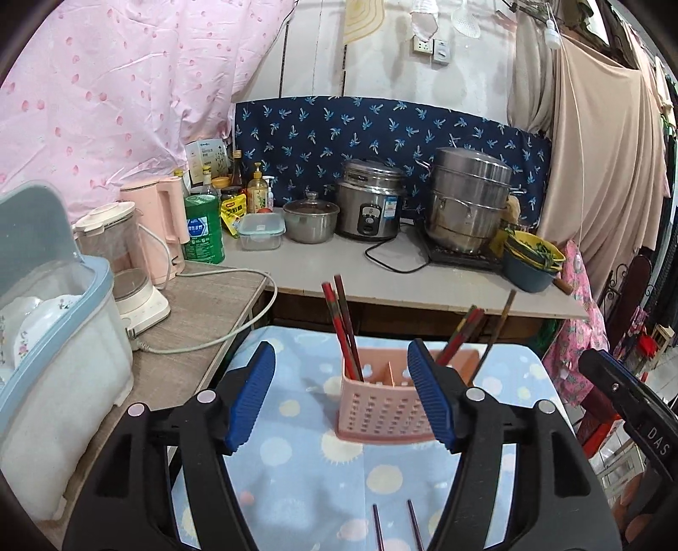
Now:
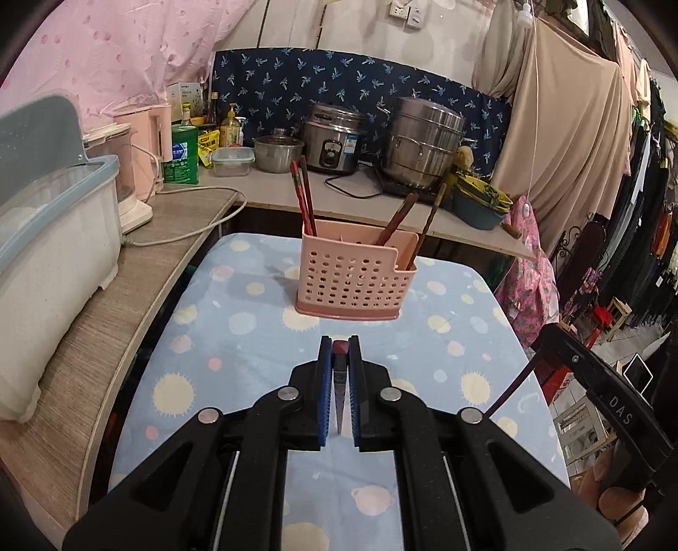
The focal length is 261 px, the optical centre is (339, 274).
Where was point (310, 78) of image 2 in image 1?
[339, 130]
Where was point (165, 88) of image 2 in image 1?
[183, 147]
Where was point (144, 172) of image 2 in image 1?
[159, 254]
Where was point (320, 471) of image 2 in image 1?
out of view
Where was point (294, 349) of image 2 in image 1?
[334, 484]
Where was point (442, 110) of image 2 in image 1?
[486, 161]
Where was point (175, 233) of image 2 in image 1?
[195, 339]
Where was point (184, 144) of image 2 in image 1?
[204, 219]
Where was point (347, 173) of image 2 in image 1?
[388, 239]
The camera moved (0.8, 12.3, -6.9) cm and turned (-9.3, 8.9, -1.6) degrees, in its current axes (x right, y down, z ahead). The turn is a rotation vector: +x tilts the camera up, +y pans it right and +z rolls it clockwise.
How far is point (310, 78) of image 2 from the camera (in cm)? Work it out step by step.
Match in image 1: (339, 130)
Lens distortion: too large to triangulate
Depth ≈ 90.0 cm
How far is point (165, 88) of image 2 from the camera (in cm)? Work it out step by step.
Match in image 1: (183, 147)
Lens distortion: too large to triangulate
Depth ≈ 63.3 cm
